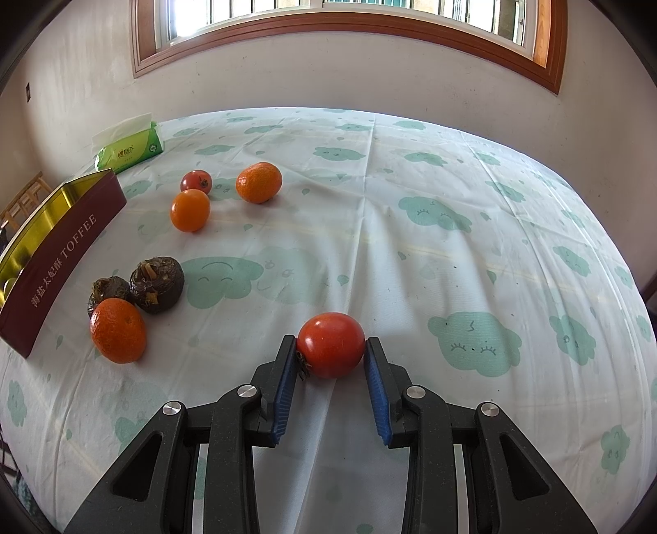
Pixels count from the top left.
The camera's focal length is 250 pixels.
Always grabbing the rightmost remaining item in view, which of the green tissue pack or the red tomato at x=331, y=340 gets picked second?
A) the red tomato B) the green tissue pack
B)
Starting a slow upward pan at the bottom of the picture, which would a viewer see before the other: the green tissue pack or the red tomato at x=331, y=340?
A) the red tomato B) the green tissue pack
A)
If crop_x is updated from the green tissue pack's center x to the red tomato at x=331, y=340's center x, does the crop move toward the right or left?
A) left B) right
B)
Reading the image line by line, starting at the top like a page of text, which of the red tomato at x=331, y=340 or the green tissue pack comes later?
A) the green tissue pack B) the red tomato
B)
